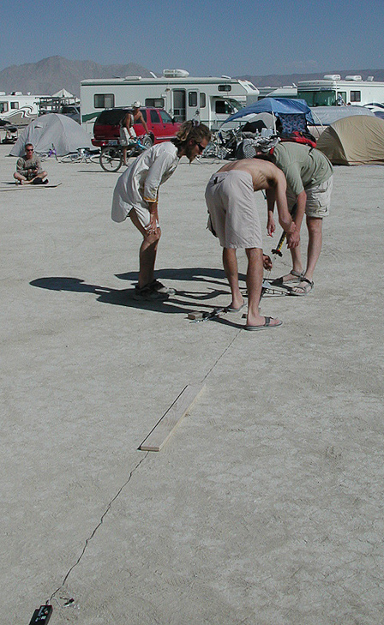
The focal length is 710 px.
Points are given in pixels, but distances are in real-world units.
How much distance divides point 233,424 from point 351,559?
1.24m

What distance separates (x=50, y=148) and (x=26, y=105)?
91.4 ft

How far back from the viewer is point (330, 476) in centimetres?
319

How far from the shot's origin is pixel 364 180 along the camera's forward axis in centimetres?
1644

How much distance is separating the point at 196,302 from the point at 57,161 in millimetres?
18170

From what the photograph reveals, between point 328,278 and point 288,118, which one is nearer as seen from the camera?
point 328,278

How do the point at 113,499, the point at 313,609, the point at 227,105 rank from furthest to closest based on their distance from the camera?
1. the point at 227,105
2. the point at 113,499
3. the point at 313,609

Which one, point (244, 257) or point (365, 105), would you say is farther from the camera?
point (365, 105)

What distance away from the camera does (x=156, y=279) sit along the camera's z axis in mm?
6719

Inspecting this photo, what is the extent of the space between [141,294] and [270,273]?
1545 millimetres

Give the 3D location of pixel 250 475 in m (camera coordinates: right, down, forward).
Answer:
(0.27, 0.74, 3.21)

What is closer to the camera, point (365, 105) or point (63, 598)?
point (63, 598)

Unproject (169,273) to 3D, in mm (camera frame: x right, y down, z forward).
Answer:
(-233, -404, 7266)

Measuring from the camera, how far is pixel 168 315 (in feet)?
19.1

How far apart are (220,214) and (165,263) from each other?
2.24 meters

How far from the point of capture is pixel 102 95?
30.3 m

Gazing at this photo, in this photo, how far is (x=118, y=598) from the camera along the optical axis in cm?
242

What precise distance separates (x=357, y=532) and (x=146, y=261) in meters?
3.86

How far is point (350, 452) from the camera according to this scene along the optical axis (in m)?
3.42

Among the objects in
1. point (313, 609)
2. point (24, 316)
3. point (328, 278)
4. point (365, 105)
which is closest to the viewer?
point (313, 609)

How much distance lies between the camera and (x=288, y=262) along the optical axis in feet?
25.2

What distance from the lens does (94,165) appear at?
70.3 feet

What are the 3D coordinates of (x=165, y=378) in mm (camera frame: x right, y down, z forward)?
(-168, 412, 4422)
